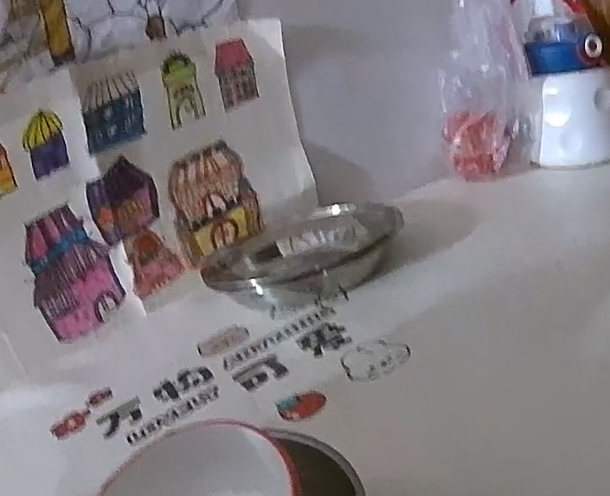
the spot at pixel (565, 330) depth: 337 mm.
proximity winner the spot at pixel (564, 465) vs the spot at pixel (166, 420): The spot at pixel (564, 465).
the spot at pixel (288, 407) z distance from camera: 351 mm.
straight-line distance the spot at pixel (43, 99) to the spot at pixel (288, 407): 335 mm.
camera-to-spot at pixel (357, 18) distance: 613 mm.
